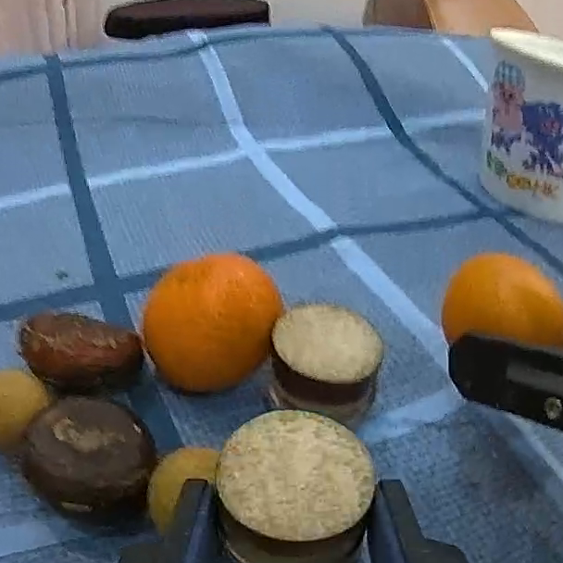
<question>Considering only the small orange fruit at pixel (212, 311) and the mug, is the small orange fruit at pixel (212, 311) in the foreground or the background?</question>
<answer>the foreground</answer>
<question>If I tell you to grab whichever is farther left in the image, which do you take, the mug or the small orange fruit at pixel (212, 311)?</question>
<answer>the small orange fruit</answer>
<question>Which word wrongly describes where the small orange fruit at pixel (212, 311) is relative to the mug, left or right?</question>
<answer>right</answer>
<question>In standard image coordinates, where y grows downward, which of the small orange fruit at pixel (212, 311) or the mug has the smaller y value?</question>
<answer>the mug</answer>
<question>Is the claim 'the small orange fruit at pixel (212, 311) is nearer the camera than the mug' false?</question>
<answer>no</answer>
